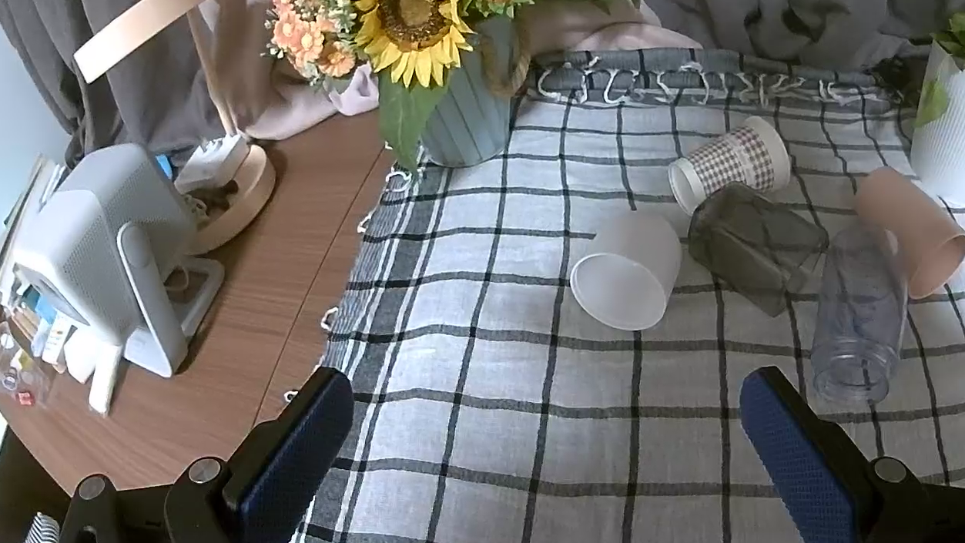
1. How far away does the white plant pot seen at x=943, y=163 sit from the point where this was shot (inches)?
14.7 in
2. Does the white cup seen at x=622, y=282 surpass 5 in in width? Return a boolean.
false
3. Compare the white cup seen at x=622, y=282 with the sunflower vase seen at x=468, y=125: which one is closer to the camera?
the white cup
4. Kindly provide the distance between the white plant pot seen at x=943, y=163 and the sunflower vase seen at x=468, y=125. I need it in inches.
20.2 in
